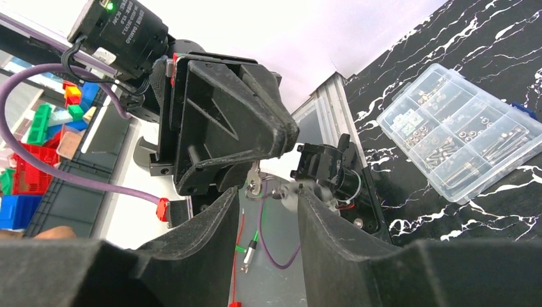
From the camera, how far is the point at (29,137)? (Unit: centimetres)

209.3

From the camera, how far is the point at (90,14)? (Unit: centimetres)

18.6

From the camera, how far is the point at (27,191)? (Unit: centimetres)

177.4

